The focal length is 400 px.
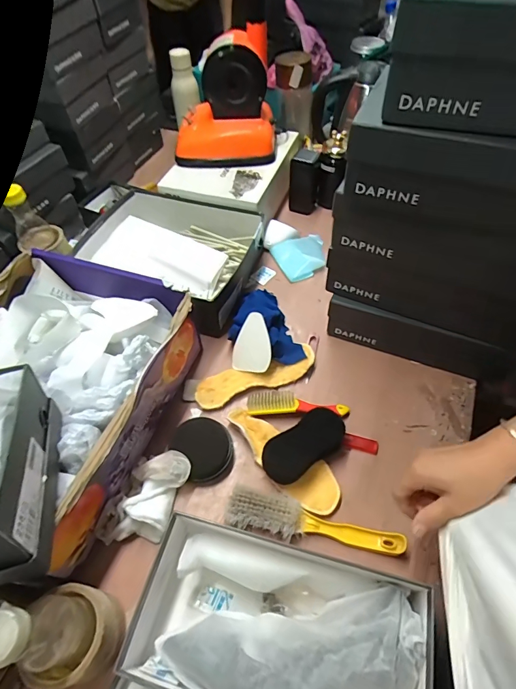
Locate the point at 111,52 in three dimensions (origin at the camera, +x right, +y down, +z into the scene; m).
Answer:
(-0.309, -0.614, 0.836)

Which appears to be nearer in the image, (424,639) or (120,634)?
(424,639)

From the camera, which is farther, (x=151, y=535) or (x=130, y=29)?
(x=130, y=29)

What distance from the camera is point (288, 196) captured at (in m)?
0.896

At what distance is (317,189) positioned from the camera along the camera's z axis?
3.049 ft

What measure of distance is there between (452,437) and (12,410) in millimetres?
579

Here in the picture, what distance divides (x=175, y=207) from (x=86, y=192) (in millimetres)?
226

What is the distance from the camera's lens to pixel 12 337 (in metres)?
0.550

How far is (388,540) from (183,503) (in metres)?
0.278

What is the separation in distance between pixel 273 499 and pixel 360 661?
0.192 meters

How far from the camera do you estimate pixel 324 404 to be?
0.640 meters

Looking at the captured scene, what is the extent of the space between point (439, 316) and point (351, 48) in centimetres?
85.7

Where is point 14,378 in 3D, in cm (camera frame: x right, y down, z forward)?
(-25.4, 3.6, 41.5)

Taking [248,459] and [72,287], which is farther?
[72,287]

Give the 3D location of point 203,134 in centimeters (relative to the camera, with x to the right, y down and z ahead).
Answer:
(-11.5, -44.1, 83.4)

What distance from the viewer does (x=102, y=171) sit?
91.0 cm

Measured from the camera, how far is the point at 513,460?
15.05 inches

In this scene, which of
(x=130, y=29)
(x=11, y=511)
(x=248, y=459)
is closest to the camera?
(x=11, y=511)

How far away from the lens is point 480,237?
0.459m

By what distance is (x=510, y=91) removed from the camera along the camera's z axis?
1.140 ft

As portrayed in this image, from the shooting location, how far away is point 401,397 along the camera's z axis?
25.67 inches

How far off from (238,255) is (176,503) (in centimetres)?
48.4

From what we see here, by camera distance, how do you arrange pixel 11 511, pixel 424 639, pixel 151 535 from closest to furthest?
pixel 11 511 < pixel 424 639 < pixel 151 535
